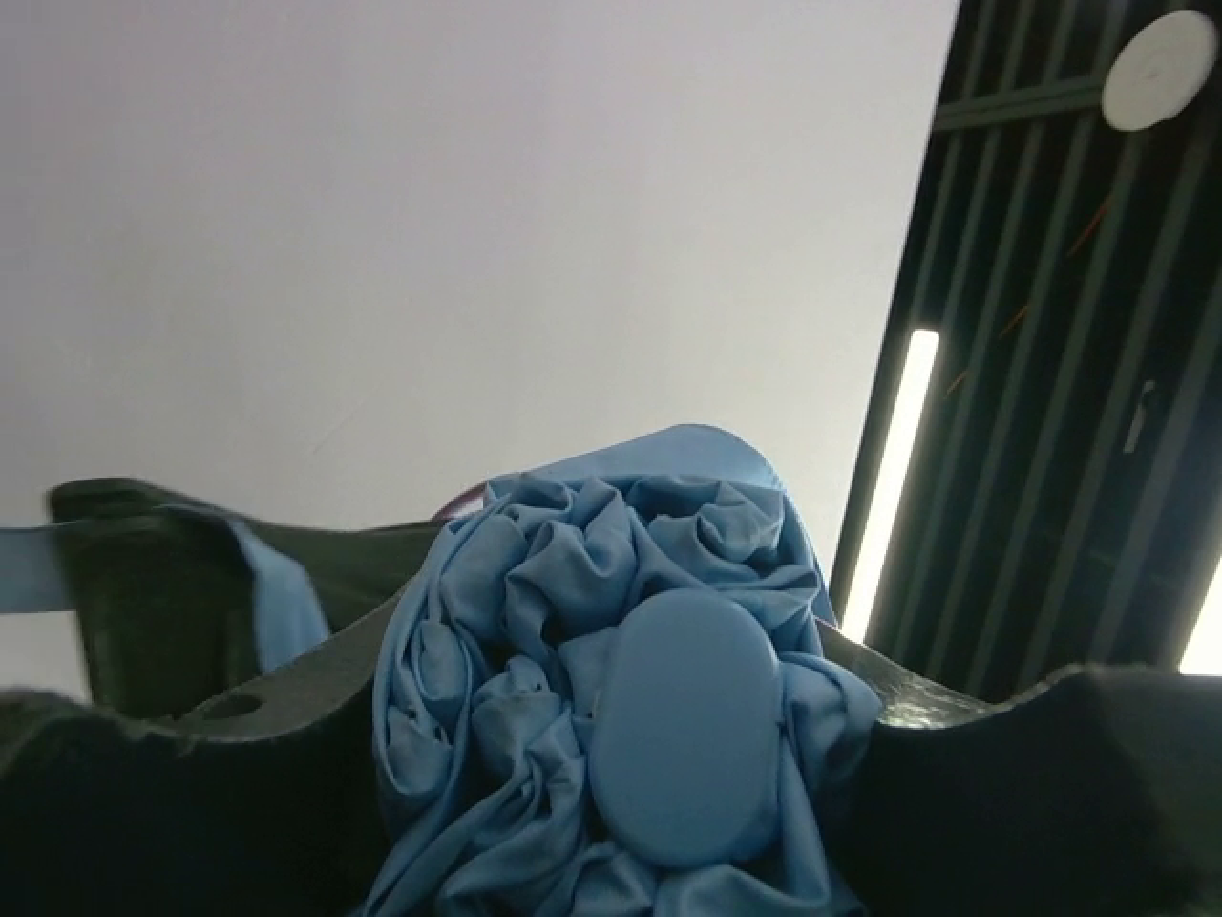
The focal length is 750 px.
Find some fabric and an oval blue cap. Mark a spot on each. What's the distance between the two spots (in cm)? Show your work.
Fabric: pixel (499, 640), depth: about 9.0 cm
Oval blue cap: pixel (684, 749), depth: about 7.3 cm
Gap across the image: about 2.2 cm
Depth gap = 9.0 - 7.3 = 1.7 cm
Straight-line distance = sqrt(gap across the image^2 + depth gap^2) = sqrt(2.2^2 + 1.7^2) = 2.8 cm
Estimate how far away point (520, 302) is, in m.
0.71
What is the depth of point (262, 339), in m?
0.65
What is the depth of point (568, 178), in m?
0.69
